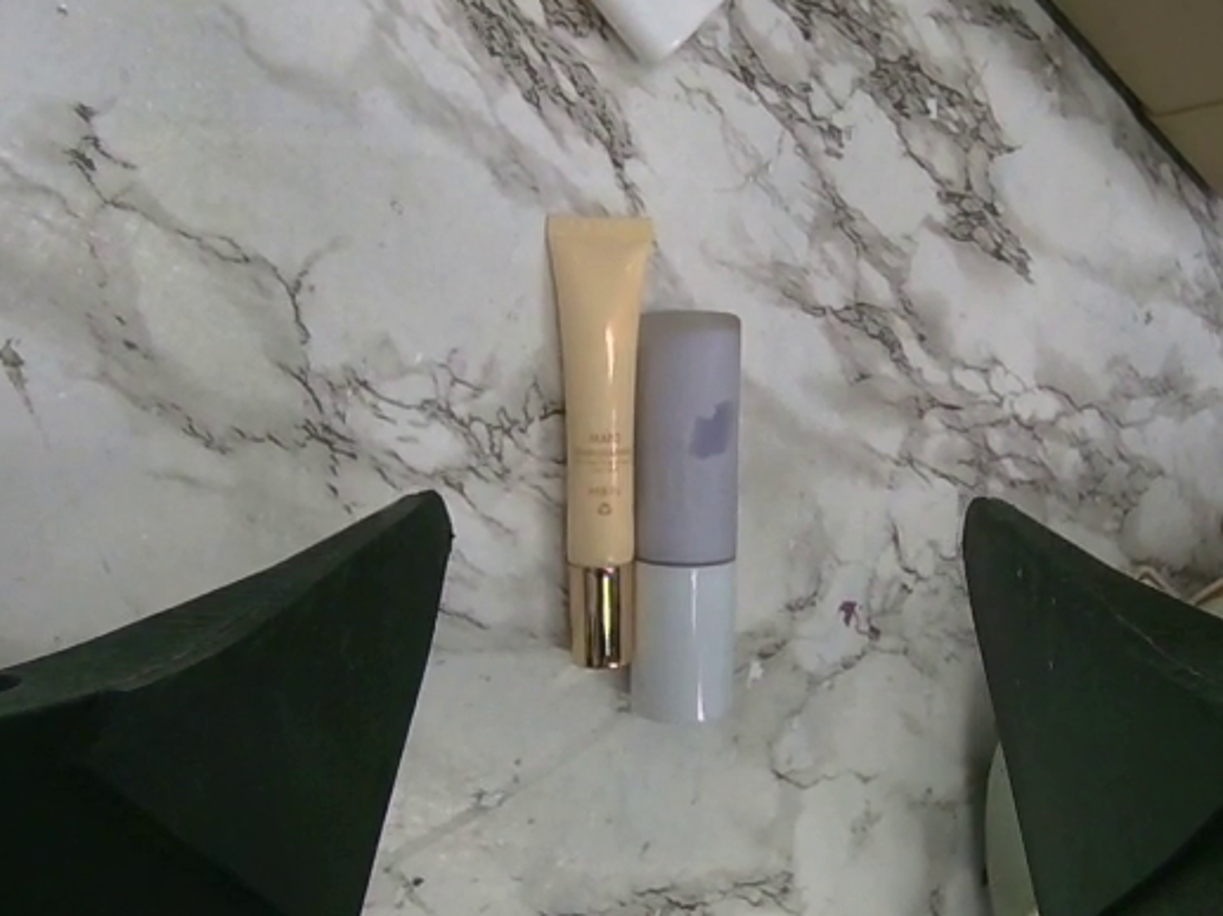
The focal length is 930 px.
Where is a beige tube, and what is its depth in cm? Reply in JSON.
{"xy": [599, 254], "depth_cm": 25.9}
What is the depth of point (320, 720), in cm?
10.5
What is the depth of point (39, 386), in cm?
18.9
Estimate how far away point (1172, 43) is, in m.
0.40
